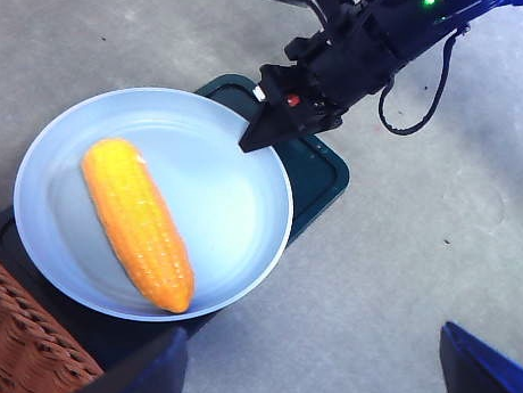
The corn — how wide is it in reality, in cm? Round it.
5
What distance separates the tray from the camera, in cm? Round it.
49
Hey, which is nearer the camera, the corn or the plate?
corn
